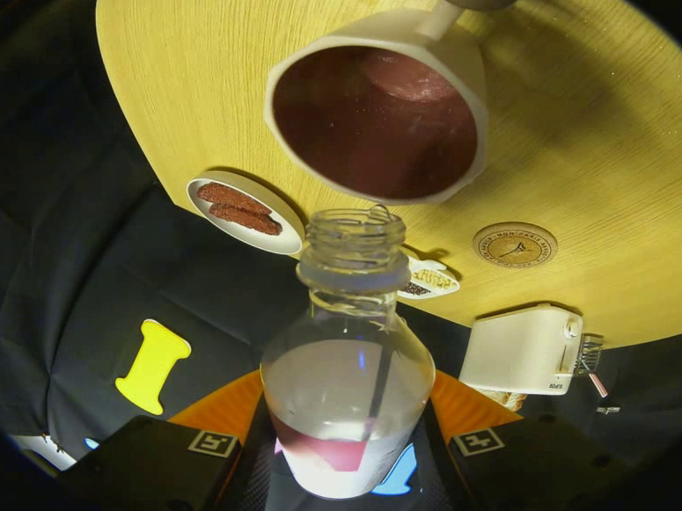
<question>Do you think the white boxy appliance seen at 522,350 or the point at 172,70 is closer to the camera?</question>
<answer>The point at 172,70</answer>
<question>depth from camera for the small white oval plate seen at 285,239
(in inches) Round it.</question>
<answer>18 inches</answer>
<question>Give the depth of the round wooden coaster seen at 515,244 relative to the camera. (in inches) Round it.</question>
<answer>10 inches</answer>
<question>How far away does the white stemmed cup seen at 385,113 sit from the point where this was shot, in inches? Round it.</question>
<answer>6 inches</answer>
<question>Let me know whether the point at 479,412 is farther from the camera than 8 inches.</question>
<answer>No</answer>
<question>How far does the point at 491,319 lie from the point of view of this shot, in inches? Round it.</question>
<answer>18 inches</answer>
